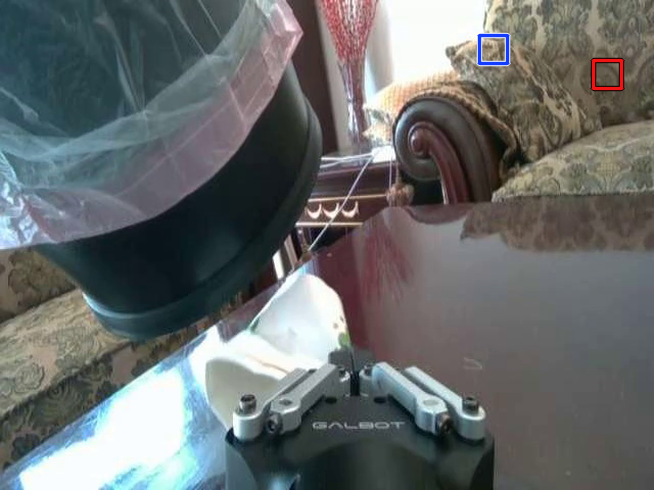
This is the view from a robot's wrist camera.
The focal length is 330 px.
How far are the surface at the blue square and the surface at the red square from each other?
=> Approximately 45.6 centimetres
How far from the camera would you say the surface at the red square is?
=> Approximately 114.2 centimetres
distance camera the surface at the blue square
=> Approximately 104.4 centimetres
